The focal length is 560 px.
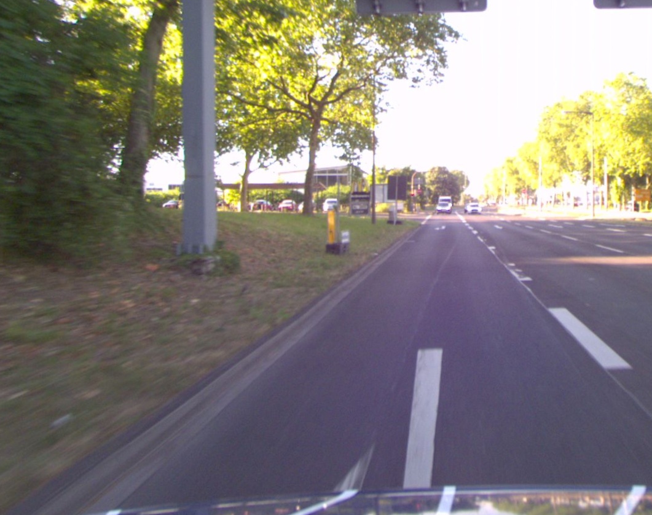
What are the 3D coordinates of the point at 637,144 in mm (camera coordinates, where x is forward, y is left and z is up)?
(64382, -40453, 14402)

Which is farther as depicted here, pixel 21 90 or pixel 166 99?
pixel 166 99

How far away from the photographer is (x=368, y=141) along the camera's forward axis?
35.5 meters

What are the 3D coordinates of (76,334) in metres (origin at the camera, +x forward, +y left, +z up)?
(7.13, 2.61, -0.80)

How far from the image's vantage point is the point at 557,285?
932cm

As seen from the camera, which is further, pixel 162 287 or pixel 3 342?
pixel 162 287

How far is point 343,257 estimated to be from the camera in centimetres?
1531

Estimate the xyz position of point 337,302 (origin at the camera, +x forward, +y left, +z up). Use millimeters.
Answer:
(10072, -339, -753)

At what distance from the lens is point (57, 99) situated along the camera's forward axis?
8357mm

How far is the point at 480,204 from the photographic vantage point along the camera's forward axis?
73.4 m

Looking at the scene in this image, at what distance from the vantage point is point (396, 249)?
20.3 metres

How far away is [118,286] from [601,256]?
11127 millimetres

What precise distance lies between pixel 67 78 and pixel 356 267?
702cm

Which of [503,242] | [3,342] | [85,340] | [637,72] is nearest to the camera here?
[3,342]

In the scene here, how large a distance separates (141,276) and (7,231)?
7.20 ft

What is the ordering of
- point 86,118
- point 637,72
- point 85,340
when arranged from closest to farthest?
point 85,340, point 86,118, point 637,72

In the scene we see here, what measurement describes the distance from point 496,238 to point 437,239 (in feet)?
10.9

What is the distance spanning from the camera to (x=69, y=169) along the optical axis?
8301 millimetres

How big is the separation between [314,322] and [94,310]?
2.77 m

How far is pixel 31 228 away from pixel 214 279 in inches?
115

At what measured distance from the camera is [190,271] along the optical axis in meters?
10.3

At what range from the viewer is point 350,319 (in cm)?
848

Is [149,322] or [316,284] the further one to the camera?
[316,284]
